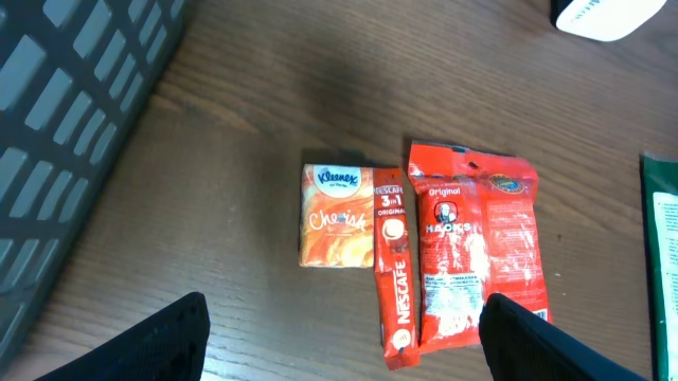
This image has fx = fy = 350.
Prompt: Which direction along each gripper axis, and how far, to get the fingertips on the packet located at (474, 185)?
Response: right: 4.1 inches, down: 1.7 inches and forward: 6.9 inches

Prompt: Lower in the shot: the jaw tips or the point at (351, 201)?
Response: the jaw tips

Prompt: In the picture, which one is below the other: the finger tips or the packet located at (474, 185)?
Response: the finger tips

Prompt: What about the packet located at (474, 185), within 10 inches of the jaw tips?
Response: yes

